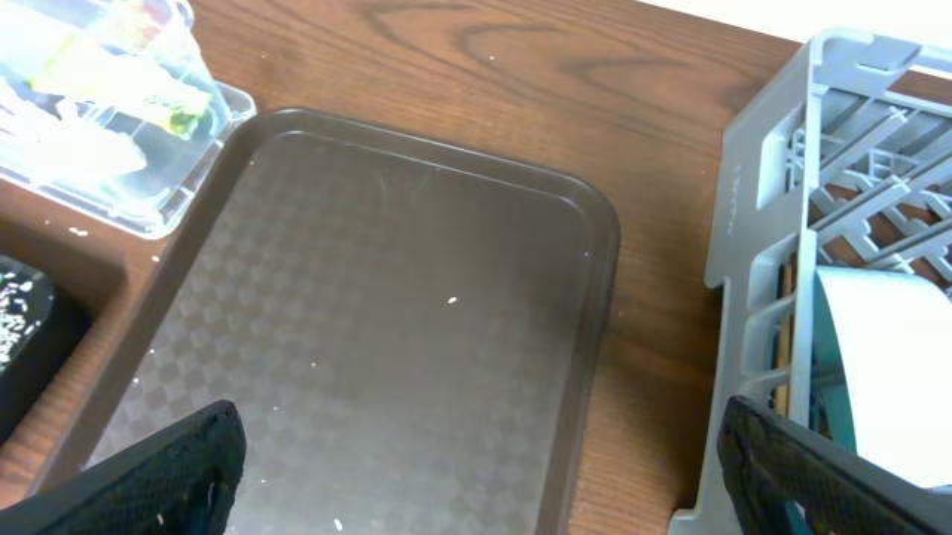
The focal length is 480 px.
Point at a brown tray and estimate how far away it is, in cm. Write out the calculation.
Position in the image: (384, 274)
Opposite edges: (149, 289), (586, 400)
Size in the image = √((586 − 149)² + (400 − 289)²) = 451 px
Real size ≈ 30.5 cm
Depth = focal length × real size ÷ size in the image = 480 × 30.5 ÷ 451 = 32.5 cm
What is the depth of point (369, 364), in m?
0.316
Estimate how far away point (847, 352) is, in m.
0.214
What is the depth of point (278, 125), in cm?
38.0
